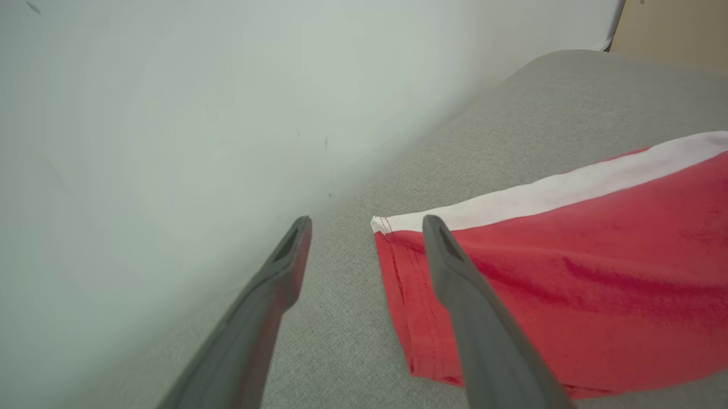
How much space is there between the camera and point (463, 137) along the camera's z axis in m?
0.397

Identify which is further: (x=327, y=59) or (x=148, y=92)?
(x=327, y=59)

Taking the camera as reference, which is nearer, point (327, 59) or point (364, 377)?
point (364, 377)

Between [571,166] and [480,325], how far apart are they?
0.325 meters

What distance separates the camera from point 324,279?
0.264 m

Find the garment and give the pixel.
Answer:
(569, 272)

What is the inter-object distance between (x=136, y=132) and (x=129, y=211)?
9.3 centimetres

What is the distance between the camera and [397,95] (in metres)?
0.484

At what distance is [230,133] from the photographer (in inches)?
13.54

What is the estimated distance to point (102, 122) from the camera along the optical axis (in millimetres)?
264

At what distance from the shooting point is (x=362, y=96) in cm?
43.9

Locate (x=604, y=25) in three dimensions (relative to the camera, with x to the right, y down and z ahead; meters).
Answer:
(0.794, -0.643, 0.876)

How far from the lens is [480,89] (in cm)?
62.1

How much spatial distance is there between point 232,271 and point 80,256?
0.181m

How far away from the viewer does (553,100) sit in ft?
1.392

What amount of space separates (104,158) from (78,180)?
33 mm

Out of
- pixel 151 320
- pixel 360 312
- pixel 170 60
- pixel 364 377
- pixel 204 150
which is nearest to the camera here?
pixel 364 377

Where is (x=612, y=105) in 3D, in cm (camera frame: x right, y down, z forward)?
(35.4, -16.2, 38.5)
